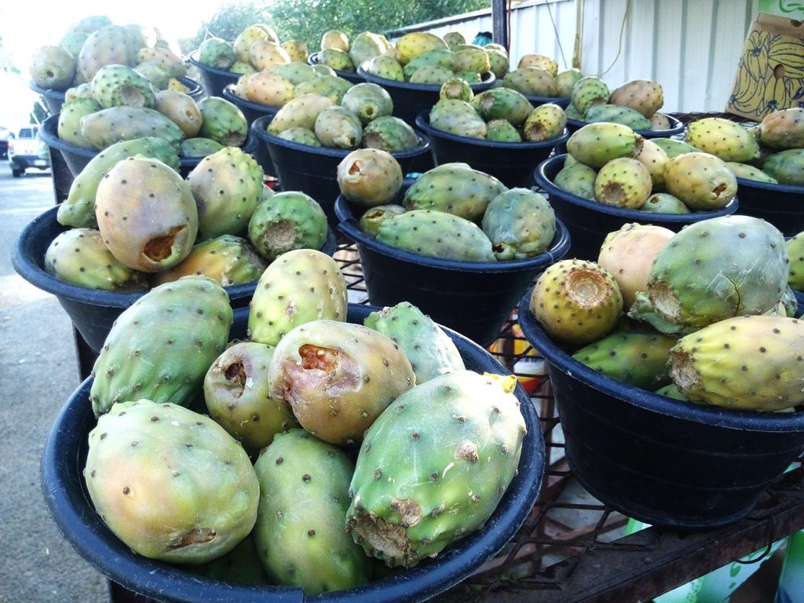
> From this vantage point, how far off is the green prickly pear fruit at column 435, row 465?
1: 17 cm 2: 10 cm 3: 28 cm 4: 47 cm
4
> From this vantage point, how far off is the black plastic bucket at column 91, row 300?
1: 64 cm 2: 135 cm
1
> From this vantage point, how far off is the black plastic bowl rim at column 98, row 295?
1: 34 cm 2: 64 cm
2
